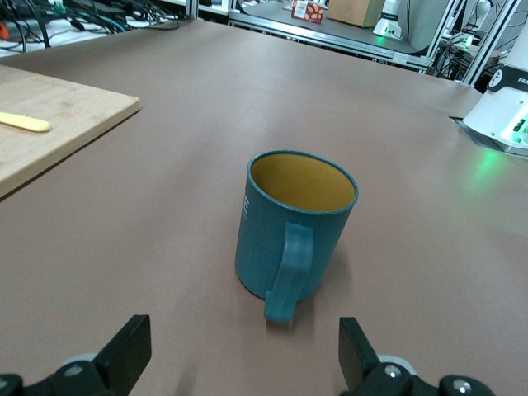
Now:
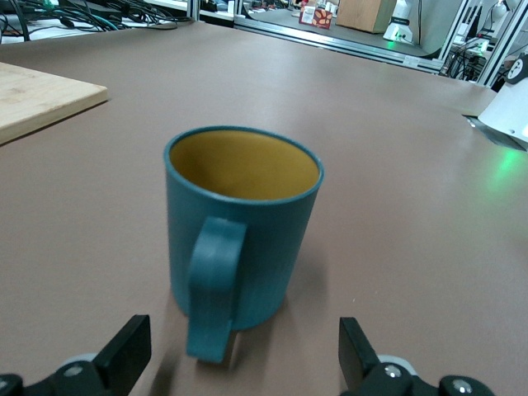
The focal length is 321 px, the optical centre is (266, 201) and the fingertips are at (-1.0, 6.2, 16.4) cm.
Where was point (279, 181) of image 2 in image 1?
[326, 194]
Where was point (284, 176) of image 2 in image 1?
[330, 191]
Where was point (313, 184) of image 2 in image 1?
[351, 200]
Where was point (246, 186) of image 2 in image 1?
[302, 197]
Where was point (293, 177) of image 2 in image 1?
[336, 193]
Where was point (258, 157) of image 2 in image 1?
[311, 175]
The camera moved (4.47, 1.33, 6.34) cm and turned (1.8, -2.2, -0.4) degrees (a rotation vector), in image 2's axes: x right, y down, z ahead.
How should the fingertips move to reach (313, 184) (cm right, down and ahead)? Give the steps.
Match in image 1: (351, 200)
Lens distortion: small
With the camera's turn undone = (351, 200) rotated by (-1.8, 2.2, 0.4) degrees = (364, 211)
Parallax in x = 364 − 313 = 51 px
Pixels from centre = 364 − 266 = 98 px
Depth = (focal length × move right − pixels from centre × move ahead) ÷ parallax = (321 × 4.47 − 98 × 6.34) ÷ 51 = (1434.87 − 621.32) ÷ 51 = 813.55 ÷ 51 = 16.0 cm
Right of the camera = (x − centre x) × depth ÷ focal length = (313 − 266) × 16.0 ÷ 321 = 2.3 cm
Down from the camera = (y − centre y) × depth ÷ focal length = (184 − 201) × 16.0 ÷ 321 = -0.8 cm
From the fingertips = (right, down, depth) − fingertips = (2.3, -0.8, 16.0) − (-1.0, 6.2, 16.4) = (3.3, -7.0, -0.4) cm
Between the fingers? no
